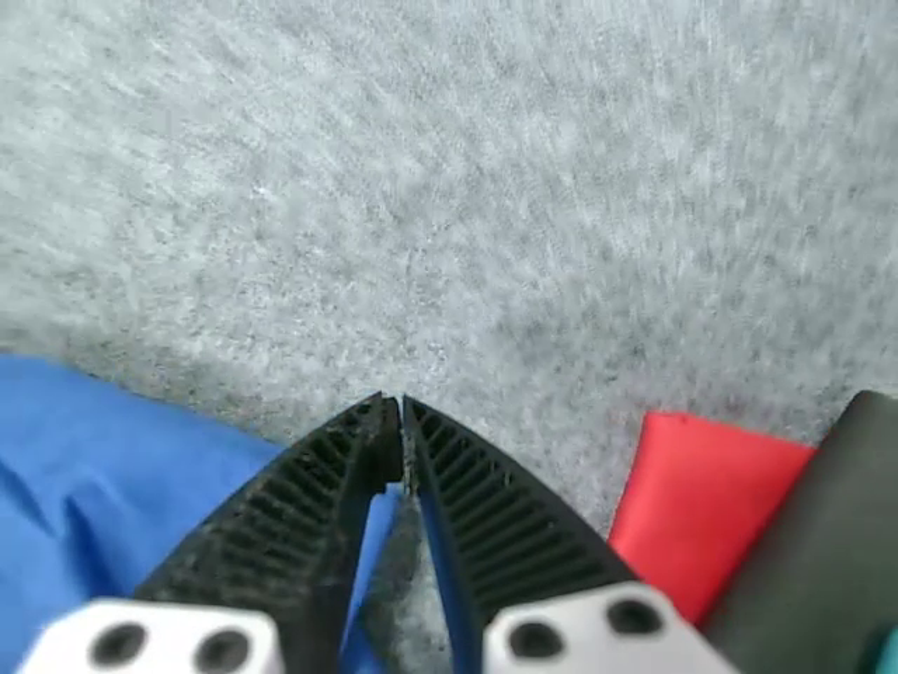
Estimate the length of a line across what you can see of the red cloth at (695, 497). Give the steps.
Physical span ≈ 3.3 cm
Edge pixels: (635, 458), (757, 538)
Span in the image = √((757 - 635)² + (538 - 458)²) = 146 px
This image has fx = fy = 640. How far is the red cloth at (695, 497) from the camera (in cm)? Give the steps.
Distance from the camera = focal length × physical span / span in the image = 640 × 3.3 / 146 = 14.5 cm
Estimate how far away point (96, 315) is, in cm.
16.0
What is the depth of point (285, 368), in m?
0.16
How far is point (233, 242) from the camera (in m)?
0.16
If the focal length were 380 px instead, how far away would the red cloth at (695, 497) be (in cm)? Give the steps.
Distance from the camera = focal length × physical span / span in the image = 380 × 3.3 / 146 = 8.6 cm
